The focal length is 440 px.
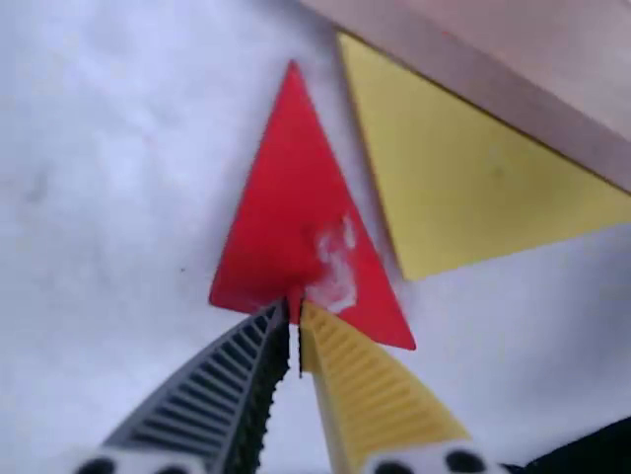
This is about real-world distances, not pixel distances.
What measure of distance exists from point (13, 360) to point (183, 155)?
106 mm

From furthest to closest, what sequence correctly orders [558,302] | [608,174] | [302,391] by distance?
[302,391] → [558,302] → [608,174]

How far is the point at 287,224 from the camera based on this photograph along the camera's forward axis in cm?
12.1

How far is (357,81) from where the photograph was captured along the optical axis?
0.336 feet

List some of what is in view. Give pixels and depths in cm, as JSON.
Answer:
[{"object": "yellow triangle", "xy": [463, 189], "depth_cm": 11.7}, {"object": "tray", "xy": [493, 89], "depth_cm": 10.5}, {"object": "red triangle", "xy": [297, 227], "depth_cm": 12.1}]

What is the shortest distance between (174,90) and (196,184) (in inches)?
0.98

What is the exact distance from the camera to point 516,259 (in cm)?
13.7

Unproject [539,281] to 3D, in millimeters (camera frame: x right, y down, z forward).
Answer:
(71, 14, 141)

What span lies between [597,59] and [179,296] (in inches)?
5.16

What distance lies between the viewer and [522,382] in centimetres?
16.7

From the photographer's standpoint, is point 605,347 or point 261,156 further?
point 605,347

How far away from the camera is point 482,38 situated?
100 mm

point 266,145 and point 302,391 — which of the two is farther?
point 302,391

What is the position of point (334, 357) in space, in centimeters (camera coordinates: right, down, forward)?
(0.5, 2.9, 10.6)

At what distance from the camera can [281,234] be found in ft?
0.40

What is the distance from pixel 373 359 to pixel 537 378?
96mm

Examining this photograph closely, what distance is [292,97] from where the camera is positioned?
106 millimetres

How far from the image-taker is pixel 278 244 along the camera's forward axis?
124 millimetres
